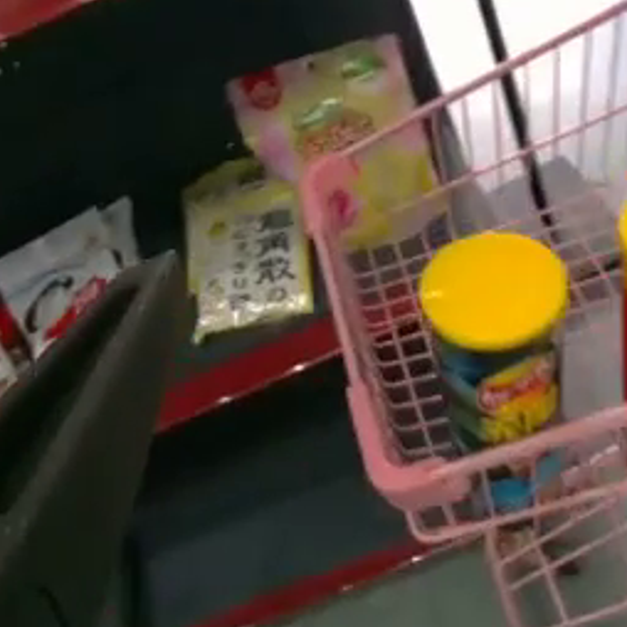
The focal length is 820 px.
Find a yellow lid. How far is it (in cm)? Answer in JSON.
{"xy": [494, 280], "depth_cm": 38.1}
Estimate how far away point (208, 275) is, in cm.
84.0
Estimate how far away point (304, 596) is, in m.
1.074
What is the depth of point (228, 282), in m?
0.829
